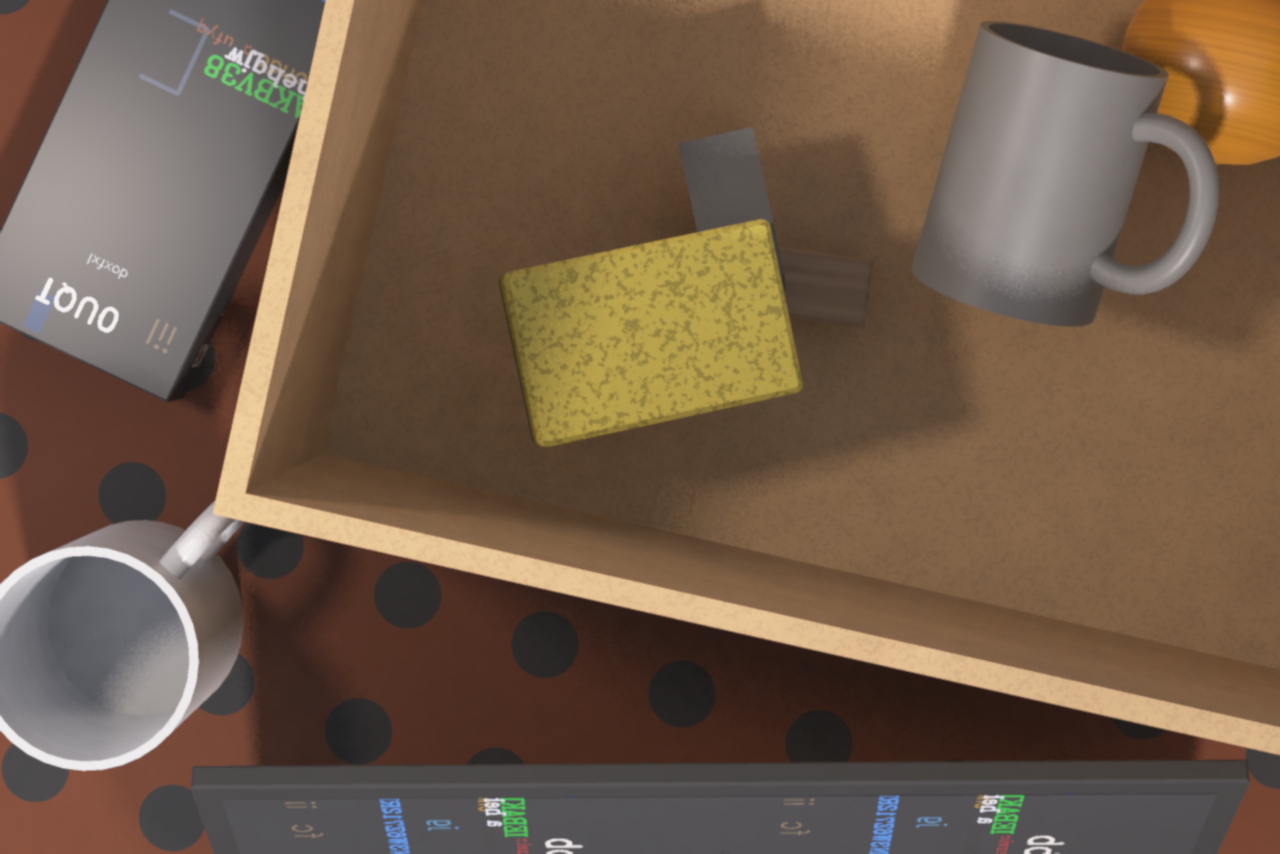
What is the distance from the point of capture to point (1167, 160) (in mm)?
1093

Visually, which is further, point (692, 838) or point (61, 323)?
point (61, 323)

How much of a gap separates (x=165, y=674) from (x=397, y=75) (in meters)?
0.244

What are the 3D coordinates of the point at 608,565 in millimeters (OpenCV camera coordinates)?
(-10, 44, 915)

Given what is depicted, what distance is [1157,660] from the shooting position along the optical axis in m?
1.022

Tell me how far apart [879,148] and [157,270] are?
27.2 cm

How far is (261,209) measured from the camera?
106.7 cm

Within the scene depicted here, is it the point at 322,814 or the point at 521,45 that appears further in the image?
the point at 521,45

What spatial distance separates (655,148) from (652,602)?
26.3 centimetres

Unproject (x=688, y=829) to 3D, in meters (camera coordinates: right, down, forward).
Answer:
(0.016, 0.132, 0.952)

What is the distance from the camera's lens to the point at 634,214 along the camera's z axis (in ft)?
3.590

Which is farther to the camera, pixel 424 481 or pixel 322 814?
pixel 424 481

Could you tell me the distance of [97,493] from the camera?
1.102 m

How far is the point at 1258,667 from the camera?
3.576 feet

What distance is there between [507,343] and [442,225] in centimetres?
5.1

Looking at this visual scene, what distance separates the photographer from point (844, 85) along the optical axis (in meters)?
1.092

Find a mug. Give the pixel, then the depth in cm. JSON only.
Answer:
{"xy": [1054, 178], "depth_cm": 99.5}

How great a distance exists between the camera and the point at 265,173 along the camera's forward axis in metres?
1.057
